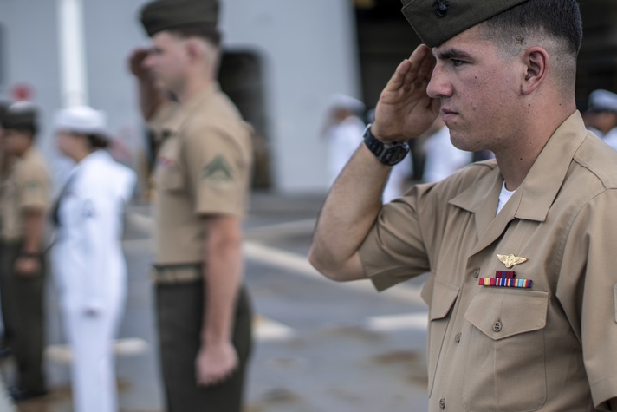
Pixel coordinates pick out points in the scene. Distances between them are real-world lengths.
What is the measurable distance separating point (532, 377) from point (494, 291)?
6.9 inches

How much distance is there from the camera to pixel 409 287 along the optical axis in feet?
26.2

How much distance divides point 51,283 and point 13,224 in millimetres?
3337

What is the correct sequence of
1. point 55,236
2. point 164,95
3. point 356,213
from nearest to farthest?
point 356,213, point 164,95, point 55,236

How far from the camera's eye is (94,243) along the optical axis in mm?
4323

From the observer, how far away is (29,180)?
5.89 meters

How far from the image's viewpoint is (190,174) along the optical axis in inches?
120

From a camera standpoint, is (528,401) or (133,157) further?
(133,157)

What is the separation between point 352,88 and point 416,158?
4671 millimetres

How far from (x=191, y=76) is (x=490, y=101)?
181cm

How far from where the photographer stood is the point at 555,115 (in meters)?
1.66

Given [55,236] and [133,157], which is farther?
[133,157]

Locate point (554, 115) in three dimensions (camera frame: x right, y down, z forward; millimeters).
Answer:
(496, -182, 1663)

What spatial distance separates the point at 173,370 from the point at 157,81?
1.11 meters

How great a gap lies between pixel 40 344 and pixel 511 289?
483cm

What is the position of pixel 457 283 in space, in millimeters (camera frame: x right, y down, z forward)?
(314, 162, 1734)

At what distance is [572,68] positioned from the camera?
1660 mm

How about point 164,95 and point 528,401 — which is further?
point 164,95

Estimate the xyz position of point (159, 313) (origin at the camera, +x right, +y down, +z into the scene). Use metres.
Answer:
(-0.55, 0.40, 3.12)

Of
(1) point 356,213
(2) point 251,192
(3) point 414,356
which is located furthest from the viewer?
(2) point 251,192

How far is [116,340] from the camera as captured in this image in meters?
6.79

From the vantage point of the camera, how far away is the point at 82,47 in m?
14.0

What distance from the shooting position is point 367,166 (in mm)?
2032
